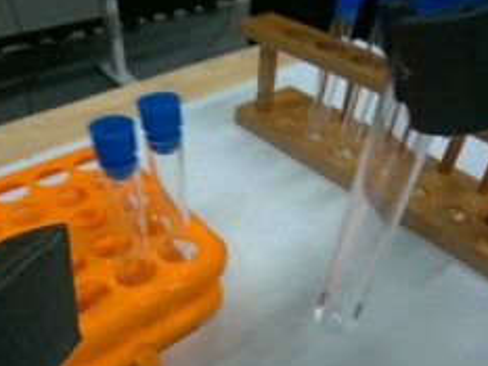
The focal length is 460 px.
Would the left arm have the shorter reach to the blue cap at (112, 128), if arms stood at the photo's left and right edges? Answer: Yes.
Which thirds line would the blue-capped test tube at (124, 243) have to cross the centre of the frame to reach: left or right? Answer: Right.
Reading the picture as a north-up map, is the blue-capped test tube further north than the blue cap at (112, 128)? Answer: No.
